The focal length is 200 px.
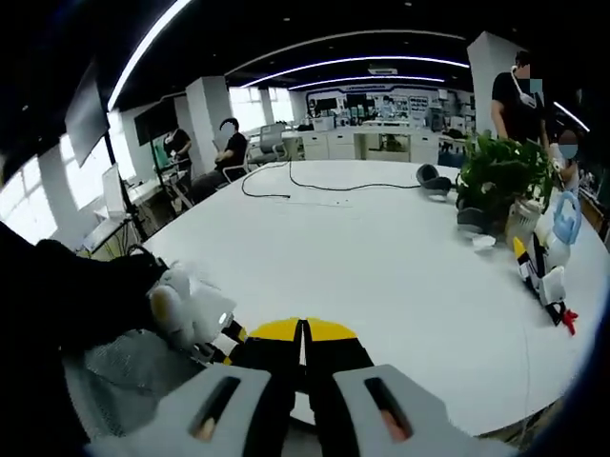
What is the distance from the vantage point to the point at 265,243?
0.545 meters

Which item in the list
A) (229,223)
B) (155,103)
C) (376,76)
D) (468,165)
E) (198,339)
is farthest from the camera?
(376,76)

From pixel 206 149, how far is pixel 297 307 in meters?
4.174

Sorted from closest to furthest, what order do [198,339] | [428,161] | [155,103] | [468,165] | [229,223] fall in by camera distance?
[198,339] < [468,165] < [229,223] < [428,161] < [155,103]

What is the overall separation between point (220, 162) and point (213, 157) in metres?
1.700

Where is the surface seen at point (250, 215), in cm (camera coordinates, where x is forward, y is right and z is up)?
(70.6, -19.2, 4.9)

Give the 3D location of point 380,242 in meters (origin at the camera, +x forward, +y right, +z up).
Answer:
(0.472, 0.190, -0.033)

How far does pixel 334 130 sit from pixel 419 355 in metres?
2.772

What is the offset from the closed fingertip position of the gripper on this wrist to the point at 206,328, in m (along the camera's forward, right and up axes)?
(0.014, -0.094, -0.029)

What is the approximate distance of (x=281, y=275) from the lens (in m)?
0.429

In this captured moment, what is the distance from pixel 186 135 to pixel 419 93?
211.75 inches

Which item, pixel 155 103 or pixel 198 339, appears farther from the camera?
pixel 155 103

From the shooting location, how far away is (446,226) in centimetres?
47.7

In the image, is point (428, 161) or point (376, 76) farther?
point (376, 76)

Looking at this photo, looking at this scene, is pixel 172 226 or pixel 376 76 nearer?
pixel 172 226

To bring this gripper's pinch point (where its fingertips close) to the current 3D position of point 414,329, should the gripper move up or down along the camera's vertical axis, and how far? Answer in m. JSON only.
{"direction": "down", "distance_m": 0.111}

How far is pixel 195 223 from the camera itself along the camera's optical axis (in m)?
0.730

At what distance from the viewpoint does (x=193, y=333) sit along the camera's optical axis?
0.130 meters

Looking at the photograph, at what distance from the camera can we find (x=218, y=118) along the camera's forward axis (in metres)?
3.344

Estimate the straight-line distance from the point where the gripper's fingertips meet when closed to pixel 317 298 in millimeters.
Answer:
248

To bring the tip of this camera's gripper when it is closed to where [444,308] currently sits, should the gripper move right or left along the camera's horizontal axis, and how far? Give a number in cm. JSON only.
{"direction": "right", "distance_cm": 24.5}

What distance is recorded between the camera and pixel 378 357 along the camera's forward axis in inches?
9.54

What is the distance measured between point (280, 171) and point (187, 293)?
1.078 meters

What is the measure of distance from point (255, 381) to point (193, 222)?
0.816 metres

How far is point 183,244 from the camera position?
60.5 centimetres

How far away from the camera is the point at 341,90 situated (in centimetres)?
473.6

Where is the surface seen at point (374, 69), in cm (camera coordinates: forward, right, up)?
(328.2, 159.2, 360.7)
